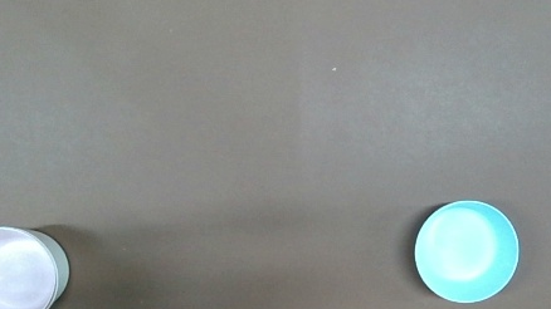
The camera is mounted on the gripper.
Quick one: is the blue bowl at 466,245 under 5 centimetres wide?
Nope.
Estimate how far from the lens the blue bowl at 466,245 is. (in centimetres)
59.2 centimetres.
